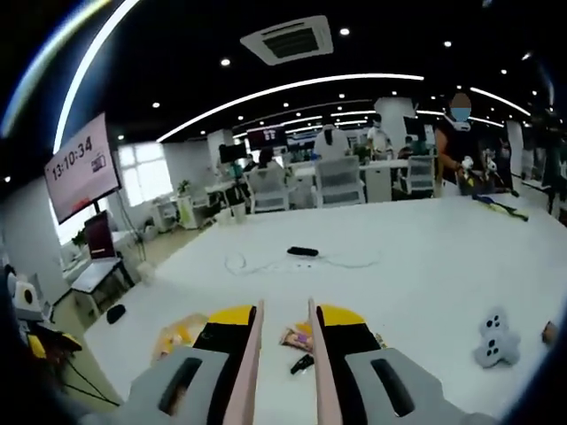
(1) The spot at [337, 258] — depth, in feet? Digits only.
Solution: 1.9
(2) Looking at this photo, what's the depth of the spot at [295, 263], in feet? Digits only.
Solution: 2.0
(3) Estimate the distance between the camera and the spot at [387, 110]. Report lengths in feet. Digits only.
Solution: 13.5
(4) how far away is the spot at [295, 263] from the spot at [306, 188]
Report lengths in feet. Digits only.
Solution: 7.2
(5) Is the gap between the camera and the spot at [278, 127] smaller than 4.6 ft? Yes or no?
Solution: No.
